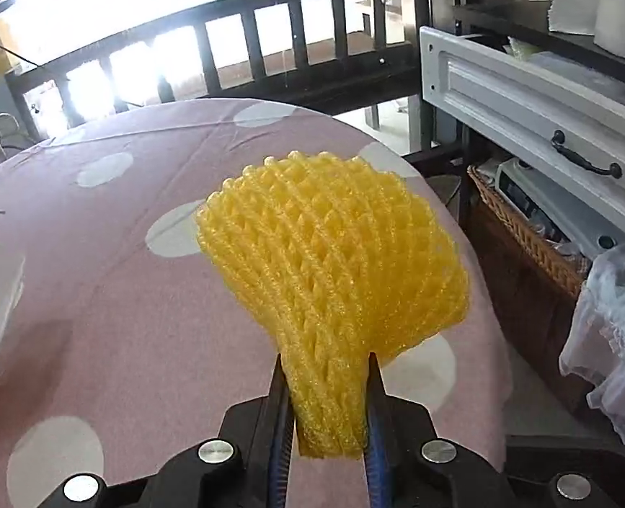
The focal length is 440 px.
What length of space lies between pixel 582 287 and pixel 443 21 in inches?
38.91

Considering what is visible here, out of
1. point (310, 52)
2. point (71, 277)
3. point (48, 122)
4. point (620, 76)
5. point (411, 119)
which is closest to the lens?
point (71, 277)

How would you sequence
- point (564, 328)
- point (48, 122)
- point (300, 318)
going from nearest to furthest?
1. point (300, 318)
2. point (564, 328)
3. point (48, 122)

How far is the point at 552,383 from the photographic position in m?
0.863

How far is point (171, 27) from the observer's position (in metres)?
1.071

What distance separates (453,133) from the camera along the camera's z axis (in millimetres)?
1376

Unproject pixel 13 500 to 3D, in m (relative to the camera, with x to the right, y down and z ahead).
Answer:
(-0.166, 0.133, 0.174)

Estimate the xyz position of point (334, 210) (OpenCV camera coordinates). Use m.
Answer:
(0.007, -0.013, 0.131)

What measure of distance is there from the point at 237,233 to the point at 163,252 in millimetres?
199

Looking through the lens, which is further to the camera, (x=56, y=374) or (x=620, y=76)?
(x=620, y=76)

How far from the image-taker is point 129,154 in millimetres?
467

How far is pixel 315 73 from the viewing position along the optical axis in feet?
4.294

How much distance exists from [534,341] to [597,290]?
36.1cm

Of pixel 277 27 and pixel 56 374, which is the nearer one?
pixel 56 374

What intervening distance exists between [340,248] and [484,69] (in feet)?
1.967

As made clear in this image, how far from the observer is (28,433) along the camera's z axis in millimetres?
207

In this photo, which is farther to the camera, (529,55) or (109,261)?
(529,55)

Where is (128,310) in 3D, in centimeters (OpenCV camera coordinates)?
(-12.2, 3.7, 27.4)

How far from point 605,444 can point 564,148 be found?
1.122 ft

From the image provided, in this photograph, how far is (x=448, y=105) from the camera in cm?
71.9

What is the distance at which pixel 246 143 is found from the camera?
0.426m

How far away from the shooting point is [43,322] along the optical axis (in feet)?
0.916

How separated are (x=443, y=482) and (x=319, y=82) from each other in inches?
54.69
